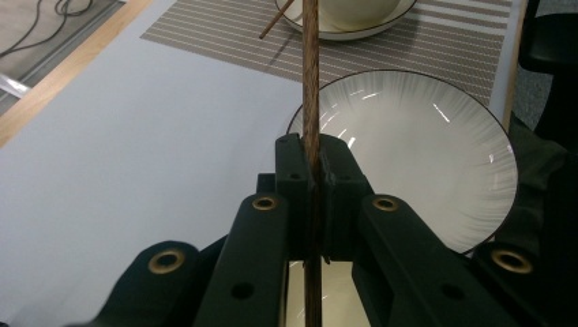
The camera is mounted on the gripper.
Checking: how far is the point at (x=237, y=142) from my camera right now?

31.1cm

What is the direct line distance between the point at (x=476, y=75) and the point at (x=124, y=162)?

39.1cm

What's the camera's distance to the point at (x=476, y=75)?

32.0cm

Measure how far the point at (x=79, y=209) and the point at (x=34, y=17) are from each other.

208.0cm

